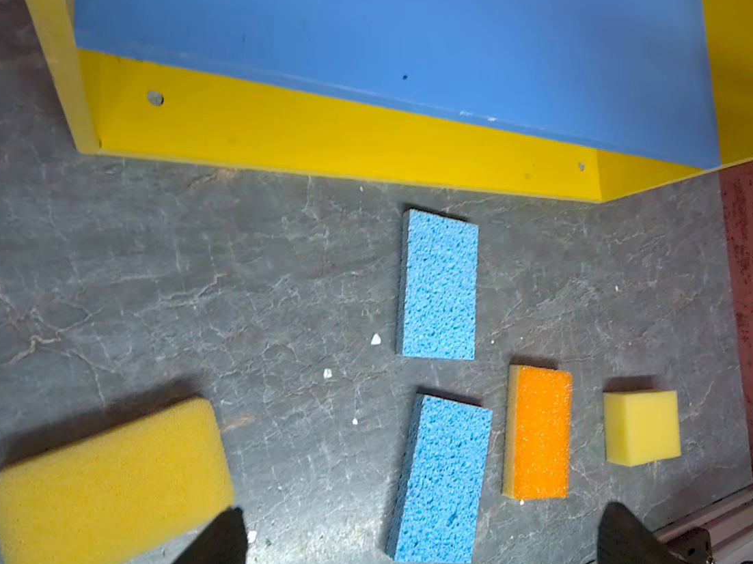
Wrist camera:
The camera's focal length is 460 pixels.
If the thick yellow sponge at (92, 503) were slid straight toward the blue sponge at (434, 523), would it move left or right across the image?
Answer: right
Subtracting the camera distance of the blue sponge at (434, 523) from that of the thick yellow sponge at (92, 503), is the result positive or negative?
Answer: negative
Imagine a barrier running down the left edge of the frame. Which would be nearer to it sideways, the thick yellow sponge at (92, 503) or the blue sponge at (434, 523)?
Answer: the thick yellow sponge
